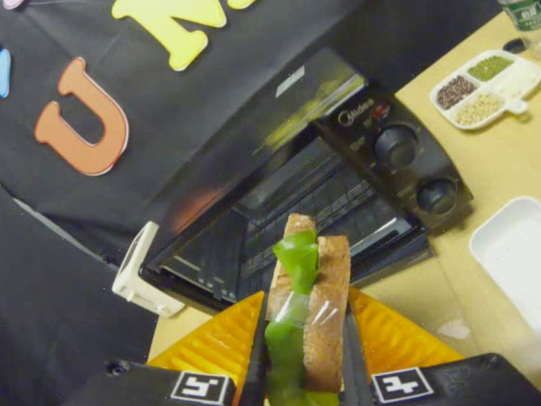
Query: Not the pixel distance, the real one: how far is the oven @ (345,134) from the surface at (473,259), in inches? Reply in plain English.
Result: Best guess: 7.4 inches.
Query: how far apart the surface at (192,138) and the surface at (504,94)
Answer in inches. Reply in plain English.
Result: They're about 27.7 inches apart.
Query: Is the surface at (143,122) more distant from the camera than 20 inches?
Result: Yes
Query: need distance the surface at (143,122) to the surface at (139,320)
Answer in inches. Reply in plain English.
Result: It comes to 27.5 inches.
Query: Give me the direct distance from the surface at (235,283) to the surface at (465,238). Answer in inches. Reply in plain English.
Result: Roughly 11.5 inches.
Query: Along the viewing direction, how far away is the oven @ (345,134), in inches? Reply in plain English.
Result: The oven @ (345,134) sits about 8.9 inches away.
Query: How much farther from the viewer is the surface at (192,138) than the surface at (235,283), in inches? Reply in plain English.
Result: About 14.4 inches further away.
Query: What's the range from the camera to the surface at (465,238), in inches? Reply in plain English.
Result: Approximately 10.6 inches.
